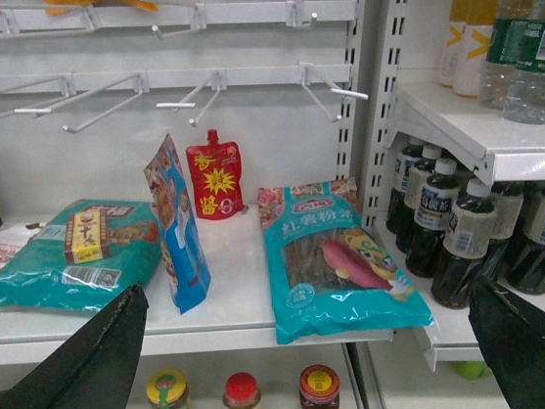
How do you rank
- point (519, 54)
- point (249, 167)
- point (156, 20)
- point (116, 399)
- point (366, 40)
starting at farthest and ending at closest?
1. point (249, 167)
2. point (366, 40)
3. point (156, 20)
4. point (519, 54)
5. point (116, 399)

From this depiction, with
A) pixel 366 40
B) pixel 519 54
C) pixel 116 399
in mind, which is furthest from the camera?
pixel 366 40

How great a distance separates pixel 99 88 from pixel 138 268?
1.057 ft

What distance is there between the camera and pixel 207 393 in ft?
2.52

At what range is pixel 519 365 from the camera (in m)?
0.08

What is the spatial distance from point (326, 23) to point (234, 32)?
6.17 inches

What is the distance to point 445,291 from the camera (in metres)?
0.61

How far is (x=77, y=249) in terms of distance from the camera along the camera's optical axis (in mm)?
542

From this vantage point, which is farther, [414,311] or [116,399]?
[414,311]

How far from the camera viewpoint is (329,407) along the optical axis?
2.154 feet

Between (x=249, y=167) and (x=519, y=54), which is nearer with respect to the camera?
(x=519, y=54)

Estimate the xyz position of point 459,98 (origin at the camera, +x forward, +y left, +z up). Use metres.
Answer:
(0.616, -0.292, 0.166)

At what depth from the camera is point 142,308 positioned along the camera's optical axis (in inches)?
3.86

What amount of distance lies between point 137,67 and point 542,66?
587mm

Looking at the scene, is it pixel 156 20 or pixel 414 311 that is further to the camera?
pixel 156 20

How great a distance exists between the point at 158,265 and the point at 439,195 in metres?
0.46

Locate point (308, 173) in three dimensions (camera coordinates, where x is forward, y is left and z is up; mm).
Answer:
(809, -73, 63)

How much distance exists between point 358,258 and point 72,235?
42.3cm

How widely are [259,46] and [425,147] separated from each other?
0.33 meters

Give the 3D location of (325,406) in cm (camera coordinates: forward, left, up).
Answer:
(65.5, -8.9, -34.4)

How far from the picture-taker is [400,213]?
0.77 m

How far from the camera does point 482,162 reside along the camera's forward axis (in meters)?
0.43

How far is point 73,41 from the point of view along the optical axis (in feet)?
2.10
